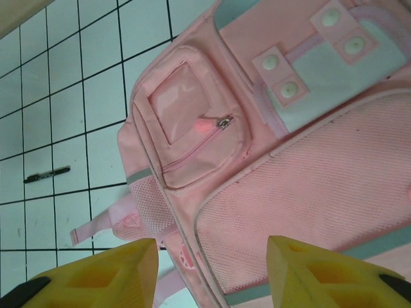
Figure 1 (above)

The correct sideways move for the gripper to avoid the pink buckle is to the left.
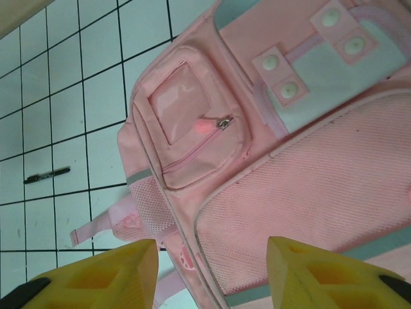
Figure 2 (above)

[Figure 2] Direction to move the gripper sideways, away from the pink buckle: left.
